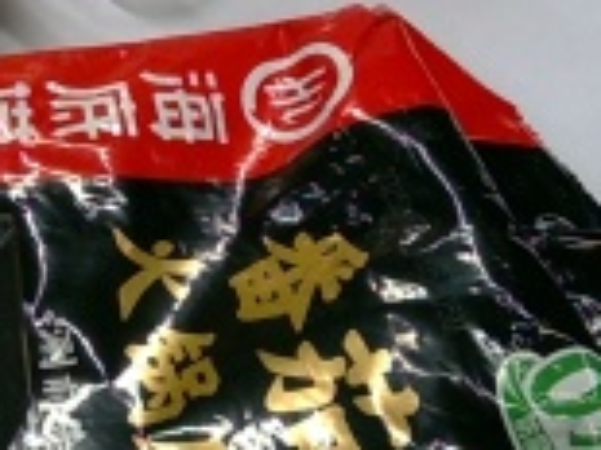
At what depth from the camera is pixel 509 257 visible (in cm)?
14.8

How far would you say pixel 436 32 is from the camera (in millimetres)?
251

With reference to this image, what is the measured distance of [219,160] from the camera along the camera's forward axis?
169 millimetres

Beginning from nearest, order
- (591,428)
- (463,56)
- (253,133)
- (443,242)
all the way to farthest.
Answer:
(591,428) → (443,242) → (253,133) → (463,56)

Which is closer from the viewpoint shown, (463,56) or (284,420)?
(284,420)

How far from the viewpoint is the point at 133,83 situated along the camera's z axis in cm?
17.2

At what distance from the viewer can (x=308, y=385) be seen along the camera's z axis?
13.8 centimetres

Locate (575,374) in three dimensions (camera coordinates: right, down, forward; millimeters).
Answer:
(43, 23, 134)

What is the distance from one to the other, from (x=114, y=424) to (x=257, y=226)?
46 millimetres

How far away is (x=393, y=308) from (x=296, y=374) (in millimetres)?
20

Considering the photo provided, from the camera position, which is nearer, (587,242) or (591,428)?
(591,428)

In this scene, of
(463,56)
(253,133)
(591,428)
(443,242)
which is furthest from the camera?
(463,56)

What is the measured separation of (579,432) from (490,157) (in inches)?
2.37

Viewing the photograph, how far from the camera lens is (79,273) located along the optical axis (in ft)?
0.486

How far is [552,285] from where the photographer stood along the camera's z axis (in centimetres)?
14.7

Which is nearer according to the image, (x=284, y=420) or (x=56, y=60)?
(x=284, y=420)

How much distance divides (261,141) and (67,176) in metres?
0.040

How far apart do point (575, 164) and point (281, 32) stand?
86 millimetres

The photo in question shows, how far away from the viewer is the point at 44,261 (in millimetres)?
147

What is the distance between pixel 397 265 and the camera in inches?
5.85

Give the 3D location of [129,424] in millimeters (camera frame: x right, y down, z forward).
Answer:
(-28, 32, 136)

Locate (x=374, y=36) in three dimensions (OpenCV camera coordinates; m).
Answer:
(0.016, -0.041, 0.182)

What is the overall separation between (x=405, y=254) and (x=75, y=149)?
0.066m
